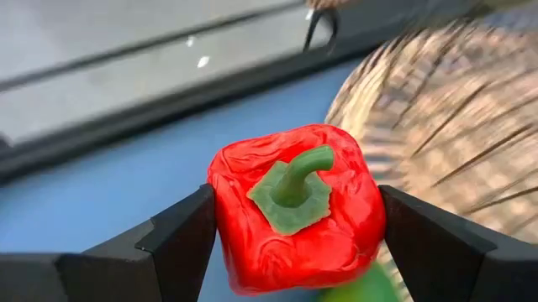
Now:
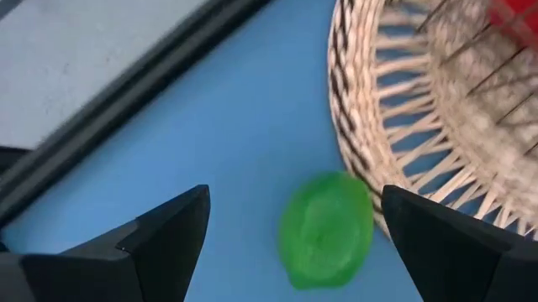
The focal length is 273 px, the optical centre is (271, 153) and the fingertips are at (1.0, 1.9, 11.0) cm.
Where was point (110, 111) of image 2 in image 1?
[121, 124]
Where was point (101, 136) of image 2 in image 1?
[105, 140]
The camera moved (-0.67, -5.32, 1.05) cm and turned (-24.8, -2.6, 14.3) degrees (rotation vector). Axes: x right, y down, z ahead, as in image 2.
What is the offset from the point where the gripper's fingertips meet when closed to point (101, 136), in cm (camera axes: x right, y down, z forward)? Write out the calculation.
Match in image 1: (105, 140)
Lens distortion: small
Corrected for the turn = (105, 140) rotated by (24.8, 2.6, -14.3) degrees = (95, 60)
Disparity in y = 60 − 136 = -76 px
Pixels from centre = 60 − 153 = -93 px
Depth = (focal length × move down − pixels from centre × move ahead) / disparity = (273 × (-5.32) − (-93) × 1.05) / (-76) = (-1452.36 − (-97.65)) / (-76) = -1354.71 / (-76) = 17.8 cm
Right of the camera = (x − centre x) × depth / focal length = (101 − 271) × 17.8 / 273 = -11.1 cm
Down from the camera = (y − centre y) × depth / focal length = (136 − 153) × 17.8 / 273 = -1.1 cm
Offset = (right, down, depth) − fingertips = (-11.1, -1.1, 17.8) − (1.0, 1.9, 11.0) = (-12.1, -3.0, 6.8) cm
Between the fingers? no
